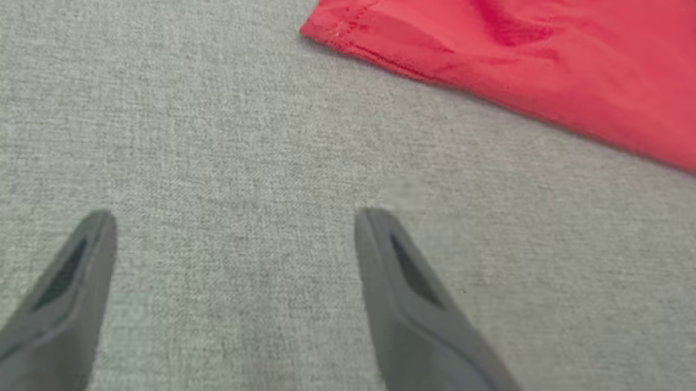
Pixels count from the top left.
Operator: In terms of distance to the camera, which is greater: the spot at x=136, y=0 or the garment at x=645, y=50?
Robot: garment at x=645, y=50
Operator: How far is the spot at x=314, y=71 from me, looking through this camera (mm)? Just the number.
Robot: 225
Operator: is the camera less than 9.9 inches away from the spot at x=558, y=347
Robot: yes
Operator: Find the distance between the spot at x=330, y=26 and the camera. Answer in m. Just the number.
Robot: 0.231
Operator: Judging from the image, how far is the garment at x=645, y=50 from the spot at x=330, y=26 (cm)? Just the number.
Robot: 16.1
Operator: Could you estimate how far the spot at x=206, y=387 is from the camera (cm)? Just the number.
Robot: 13.7
